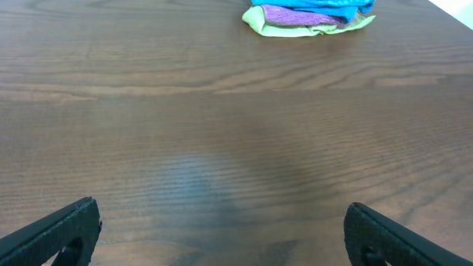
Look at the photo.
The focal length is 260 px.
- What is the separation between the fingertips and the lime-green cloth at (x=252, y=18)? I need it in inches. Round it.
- 15 in
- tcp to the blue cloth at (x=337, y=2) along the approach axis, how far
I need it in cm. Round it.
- 36 cm
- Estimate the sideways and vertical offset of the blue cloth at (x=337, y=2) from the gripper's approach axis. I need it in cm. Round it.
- right: 18 cm, then up: 9 cm
